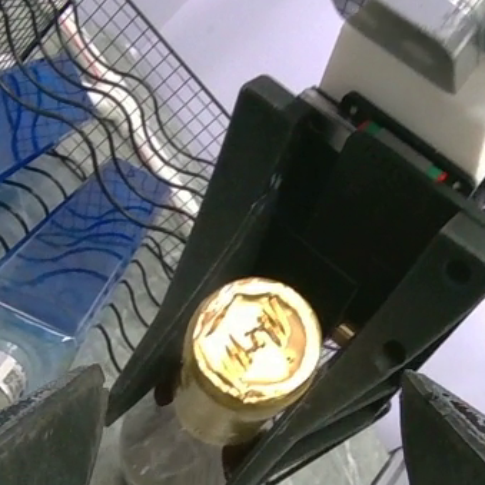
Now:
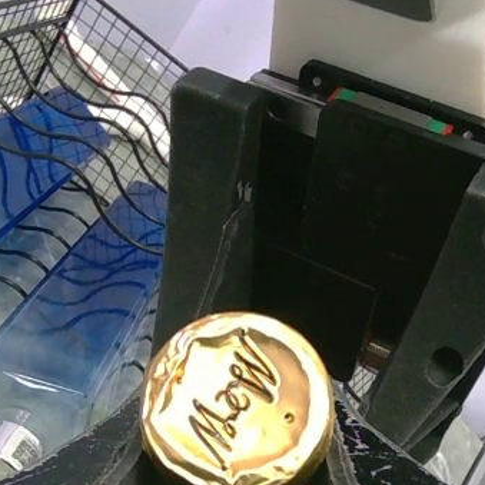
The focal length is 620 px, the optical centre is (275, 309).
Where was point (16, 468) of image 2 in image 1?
[6, 392]
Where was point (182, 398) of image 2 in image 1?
moved
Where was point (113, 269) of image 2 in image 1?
[96, 234]
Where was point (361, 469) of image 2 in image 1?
on the gripper
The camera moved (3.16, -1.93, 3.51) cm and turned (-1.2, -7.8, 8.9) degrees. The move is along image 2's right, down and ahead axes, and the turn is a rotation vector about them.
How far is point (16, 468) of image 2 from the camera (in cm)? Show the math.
Match in image 1: (6, 392)
Lens distortion: small
Corrected for the turn = (6, 392) rotated by (1.2, 7.8, -8.9) degrees = (116, 408)
Shift in x = 116 - 16 = 100 px
Pixels from centre = 116 - 275 = -159 px
Depth = (focal length * move right - pixels from centre * move ahead) / shift = (620 * 3.16 - (-159) * 3.51) / 100 = (1959.2 - (-558.09)) / 100 = 2517.29 / 100 = 25.2 cm
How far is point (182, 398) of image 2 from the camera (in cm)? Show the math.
Match in image 1: it moved, so can't triangulate
Depth by eye ~ 8.7 cm
